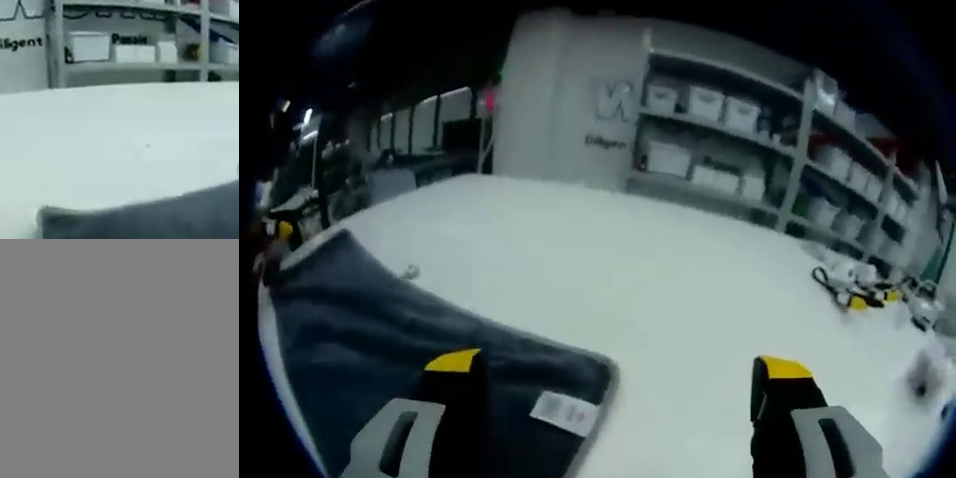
Seen from the camera, which is farther off, the spot at pixel (50, 50) or the white desk @ (20, 161)? The spot at pixel (50, 50).
Judging by depth only, is the spot at pixel (235, 48) nearer to the viewer than the spot at pixel (0, 87)? No.
How far do you reckon the white desk @ (20, 161) is from the spot at pixel (22, 15)? ~234 centimeters.
